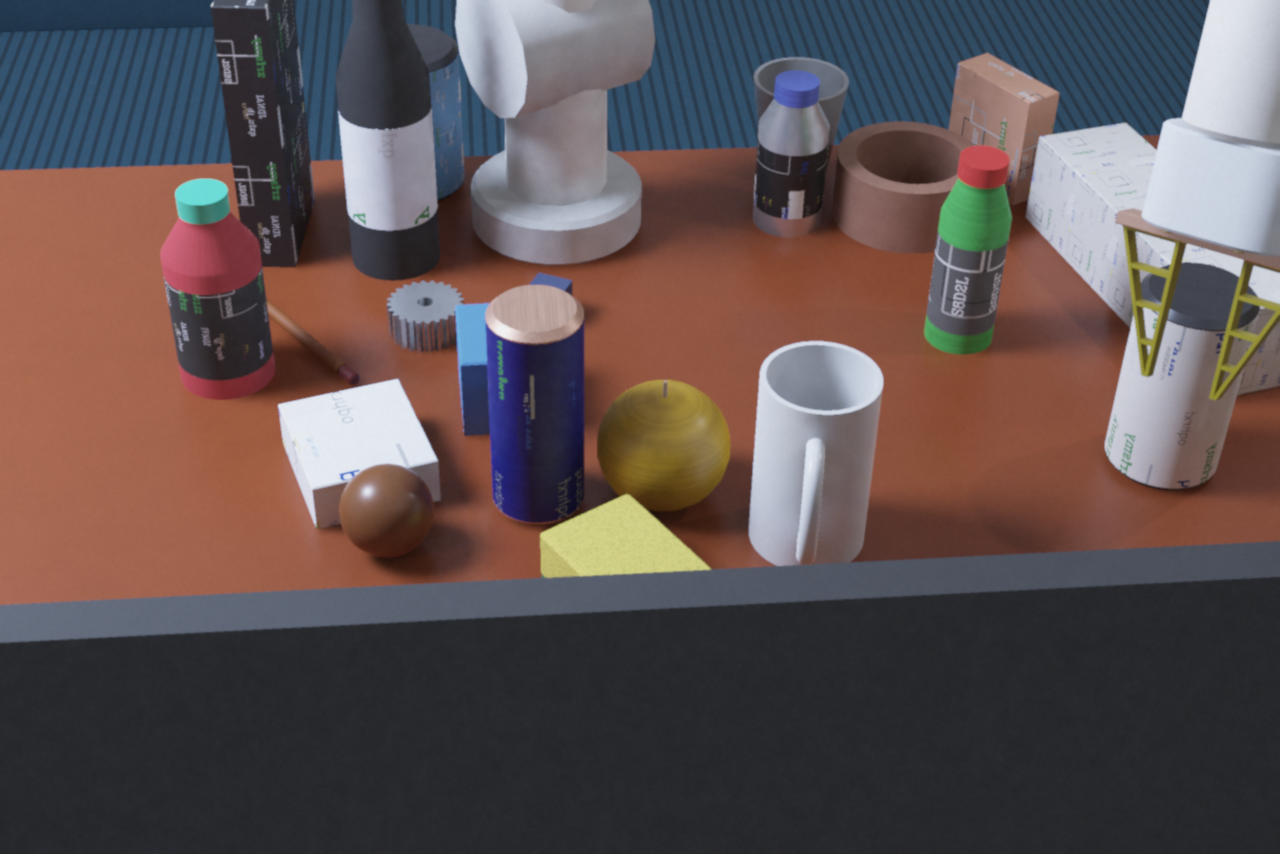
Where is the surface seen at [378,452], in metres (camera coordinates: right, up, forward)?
(-0.149, -0.015, 1.044)

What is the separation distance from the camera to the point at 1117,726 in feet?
2.436

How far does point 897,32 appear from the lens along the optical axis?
356.3cm

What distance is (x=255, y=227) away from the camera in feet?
4.033

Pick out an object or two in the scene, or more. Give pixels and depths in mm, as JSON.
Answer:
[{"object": "box", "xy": [266, 122], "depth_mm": 1180}, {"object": "ball", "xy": [386, 510], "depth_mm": 986}]

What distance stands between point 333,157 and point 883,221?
202.7 cm

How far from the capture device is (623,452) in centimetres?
101.7

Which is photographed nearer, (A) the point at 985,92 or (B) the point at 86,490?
(B) the point at 86,490

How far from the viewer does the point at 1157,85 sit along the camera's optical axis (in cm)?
340.8

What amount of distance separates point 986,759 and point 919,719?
0.040m

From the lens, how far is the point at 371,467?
100.5 centimetres

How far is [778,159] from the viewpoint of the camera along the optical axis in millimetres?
1256

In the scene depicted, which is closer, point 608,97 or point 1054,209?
point 1054,209

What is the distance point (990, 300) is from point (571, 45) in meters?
0.312

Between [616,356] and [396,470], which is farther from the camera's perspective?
[616,356]

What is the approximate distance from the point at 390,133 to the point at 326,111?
7.126ft

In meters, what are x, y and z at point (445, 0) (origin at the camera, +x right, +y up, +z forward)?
(-0.386, 0.847, 3.640)

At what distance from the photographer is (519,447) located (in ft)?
3.301
